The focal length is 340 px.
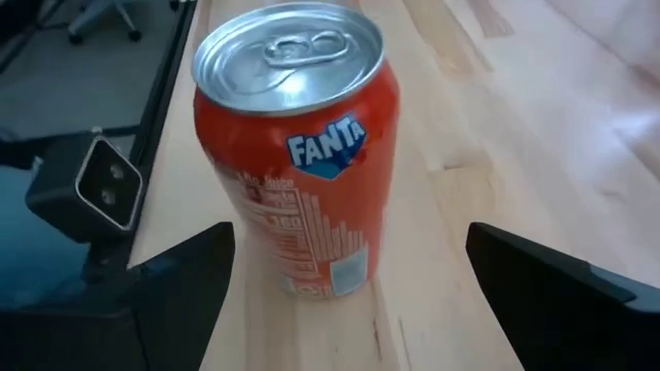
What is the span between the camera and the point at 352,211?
0.364ft

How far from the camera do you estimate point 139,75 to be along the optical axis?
73.97 inches

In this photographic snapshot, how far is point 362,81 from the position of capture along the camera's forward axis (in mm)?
84

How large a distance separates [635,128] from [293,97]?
260mm

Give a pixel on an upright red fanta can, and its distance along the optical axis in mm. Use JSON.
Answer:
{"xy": [299, 155], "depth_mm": 86}

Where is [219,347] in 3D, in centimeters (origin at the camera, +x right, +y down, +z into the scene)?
(-5.3, 8.0, 16.2)

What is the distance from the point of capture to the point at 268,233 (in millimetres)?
120

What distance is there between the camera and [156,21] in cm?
227.7

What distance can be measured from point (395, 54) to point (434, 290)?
0.216 metres

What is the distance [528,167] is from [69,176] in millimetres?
262

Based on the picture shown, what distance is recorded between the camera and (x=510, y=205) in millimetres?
197

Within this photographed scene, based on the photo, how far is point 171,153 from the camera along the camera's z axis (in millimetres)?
246

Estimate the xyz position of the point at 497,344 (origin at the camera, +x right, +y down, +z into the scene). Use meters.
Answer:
(0.079, 0.075, 0.154)

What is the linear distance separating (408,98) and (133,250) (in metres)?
0.219

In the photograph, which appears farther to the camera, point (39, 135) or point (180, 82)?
point (39, 135)

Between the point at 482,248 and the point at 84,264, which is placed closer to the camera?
the point at 482,248

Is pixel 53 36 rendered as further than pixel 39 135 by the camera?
Yes

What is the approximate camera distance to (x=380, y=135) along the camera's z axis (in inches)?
3.66
